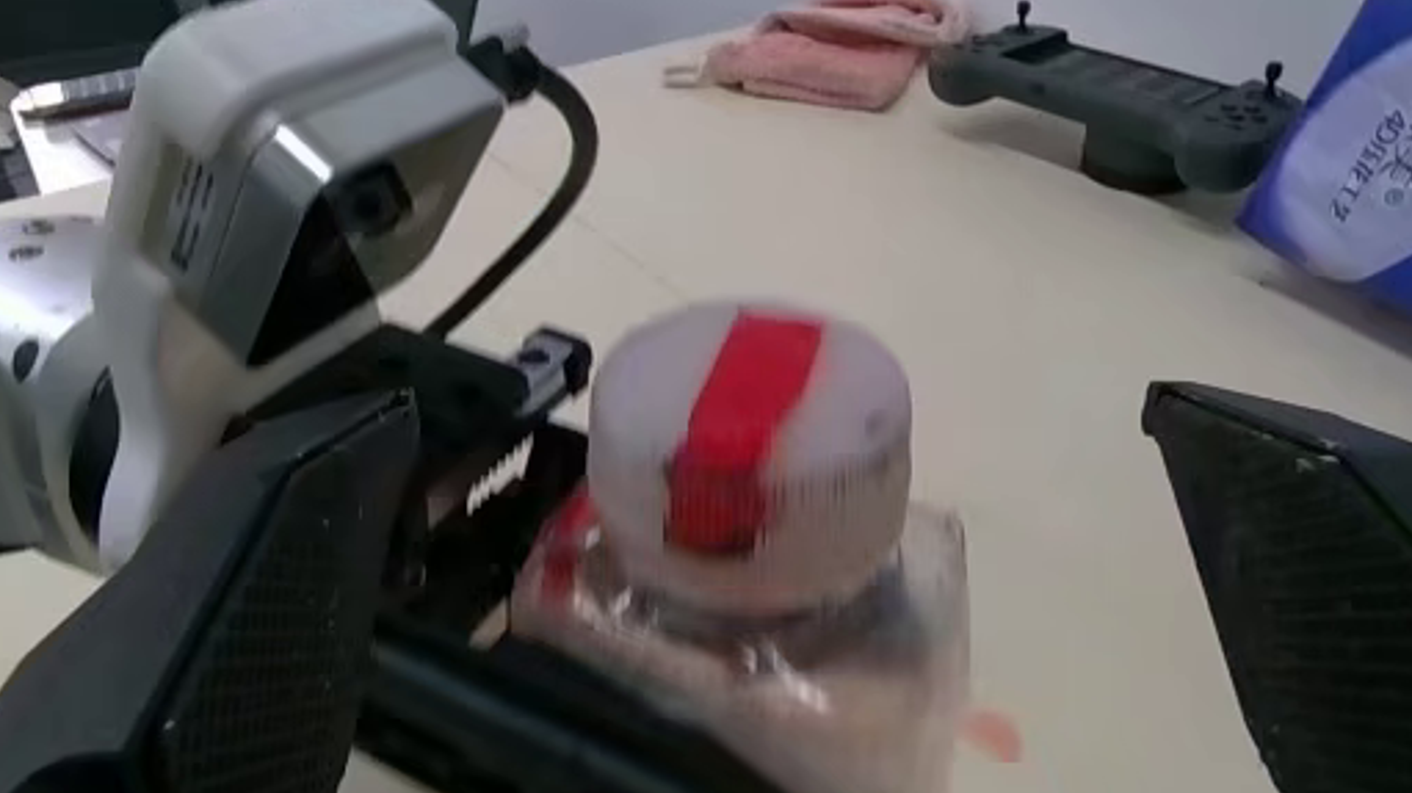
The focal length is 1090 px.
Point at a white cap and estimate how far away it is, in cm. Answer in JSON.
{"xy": [747, 418], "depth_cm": 11.4}
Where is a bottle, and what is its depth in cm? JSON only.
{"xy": [747, 567], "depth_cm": 11.2}
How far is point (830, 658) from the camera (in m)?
0.119
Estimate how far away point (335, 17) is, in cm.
13.5
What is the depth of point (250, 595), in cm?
6.8
